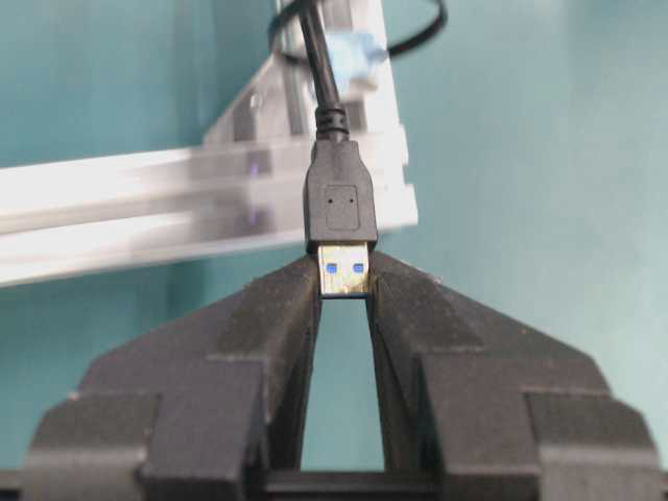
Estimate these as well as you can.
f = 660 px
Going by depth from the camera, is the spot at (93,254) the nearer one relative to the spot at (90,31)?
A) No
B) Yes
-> B
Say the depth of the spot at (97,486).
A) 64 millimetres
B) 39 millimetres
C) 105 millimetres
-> A
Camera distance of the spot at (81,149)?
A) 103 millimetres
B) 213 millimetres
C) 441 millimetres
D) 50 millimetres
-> B
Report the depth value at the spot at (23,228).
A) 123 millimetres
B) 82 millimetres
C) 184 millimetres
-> C
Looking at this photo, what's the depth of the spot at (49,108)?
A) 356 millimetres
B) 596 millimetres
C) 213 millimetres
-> C
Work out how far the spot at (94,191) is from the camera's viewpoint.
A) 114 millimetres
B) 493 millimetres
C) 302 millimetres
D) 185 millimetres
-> D
